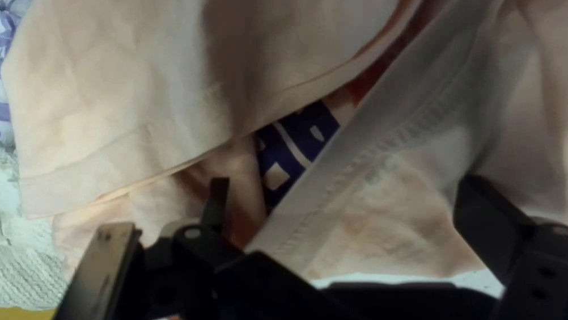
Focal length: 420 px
Operator: which is deeper point (x=509, y=230) or point (x=71, y=302)
Robot: Point (x=509, y=230), it's more distant.
Operator: which is deeper point (x=119, y=280) or point (x=47, y=275)
Robot: Point (x=47, y=275), it's more distant.
Operator: which is deeper point (x=50, y=286) or point (x=81, y=274)
Robot: Point (x=50, y=286), it's more distant.
